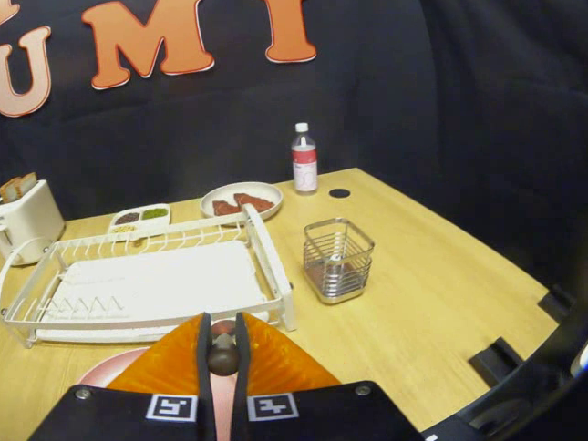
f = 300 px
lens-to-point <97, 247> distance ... 50.7 cm
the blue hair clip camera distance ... Not in the image
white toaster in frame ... Yes
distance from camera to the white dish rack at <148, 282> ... 41.9 cm
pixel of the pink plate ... <103, 373>
